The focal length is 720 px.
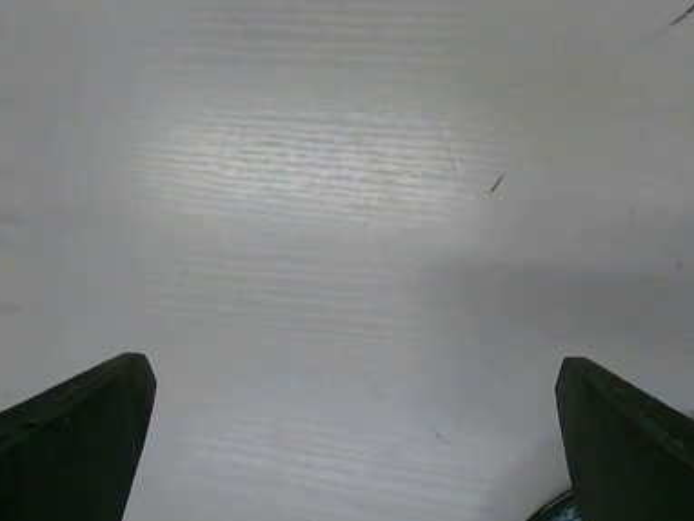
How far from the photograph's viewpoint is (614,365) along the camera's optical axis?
244mm

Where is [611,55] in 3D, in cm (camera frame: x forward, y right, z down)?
(23.1, 8.7, -6.7)

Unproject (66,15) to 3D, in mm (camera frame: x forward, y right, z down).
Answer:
(298, -114, -100)

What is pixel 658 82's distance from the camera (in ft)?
0.747

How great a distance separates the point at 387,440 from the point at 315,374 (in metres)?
0.038

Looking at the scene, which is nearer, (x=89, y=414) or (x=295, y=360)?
(x=89, y=414)

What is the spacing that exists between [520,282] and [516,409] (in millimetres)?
47

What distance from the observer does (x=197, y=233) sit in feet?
0.957

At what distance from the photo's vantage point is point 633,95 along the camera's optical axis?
0.757 ft

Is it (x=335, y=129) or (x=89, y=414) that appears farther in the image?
(x=335, y=129)

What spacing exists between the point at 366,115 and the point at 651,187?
0.336 ft

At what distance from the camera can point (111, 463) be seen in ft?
0.425

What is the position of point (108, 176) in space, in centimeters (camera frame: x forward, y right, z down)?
(30.2, -9.9, -3.5)

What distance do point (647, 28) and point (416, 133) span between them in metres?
0.083

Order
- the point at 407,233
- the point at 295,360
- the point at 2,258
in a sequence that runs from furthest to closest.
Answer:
the point at 2,258 > the point at 295,360 > the point at 407,233

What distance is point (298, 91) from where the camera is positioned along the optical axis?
269 millimetres

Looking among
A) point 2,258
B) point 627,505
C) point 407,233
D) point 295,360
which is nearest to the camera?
point 627,505

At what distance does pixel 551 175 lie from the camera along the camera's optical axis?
9.56 inches

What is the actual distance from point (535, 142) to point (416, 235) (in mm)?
53

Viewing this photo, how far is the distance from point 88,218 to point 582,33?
0.210m

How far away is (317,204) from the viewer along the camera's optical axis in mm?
273

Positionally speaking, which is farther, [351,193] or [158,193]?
[158,193]

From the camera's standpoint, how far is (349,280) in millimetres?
273
